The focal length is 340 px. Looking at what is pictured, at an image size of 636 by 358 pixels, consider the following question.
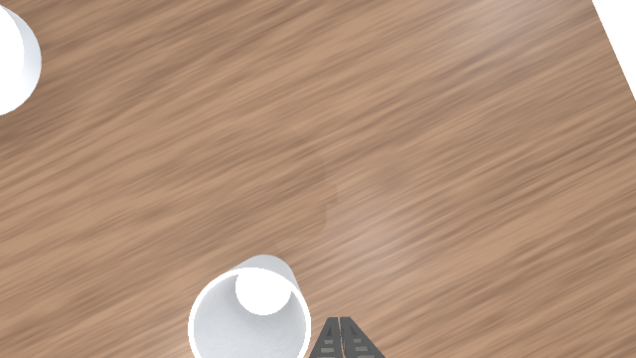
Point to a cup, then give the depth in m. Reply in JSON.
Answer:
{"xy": [250, 313], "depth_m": 0.278}

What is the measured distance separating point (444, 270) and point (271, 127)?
188 mm

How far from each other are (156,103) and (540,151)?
0.321 m

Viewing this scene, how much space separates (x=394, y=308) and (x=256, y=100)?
207 mm

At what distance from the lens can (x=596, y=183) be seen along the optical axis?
0.295 m

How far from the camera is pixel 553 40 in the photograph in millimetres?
290

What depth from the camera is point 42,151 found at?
0.897 ft

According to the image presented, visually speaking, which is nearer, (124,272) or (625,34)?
(124,272)

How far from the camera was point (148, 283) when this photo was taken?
11.01 inches

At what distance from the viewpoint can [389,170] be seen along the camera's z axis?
0.286 m

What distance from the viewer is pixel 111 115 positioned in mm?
275

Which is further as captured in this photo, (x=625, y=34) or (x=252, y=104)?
(x=625, y=34)

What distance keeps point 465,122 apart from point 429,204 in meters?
0.075

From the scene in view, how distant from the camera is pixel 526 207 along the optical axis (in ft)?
0.960

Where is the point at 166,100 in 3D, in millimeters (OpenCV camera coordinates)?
(-122, -63, 277)

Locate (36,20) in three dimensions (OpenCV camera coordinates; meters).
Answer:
(-0.222, -0.125, 0.271)

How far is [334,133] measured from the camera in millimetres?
284

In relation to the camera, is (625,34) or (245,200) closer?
(245,200)
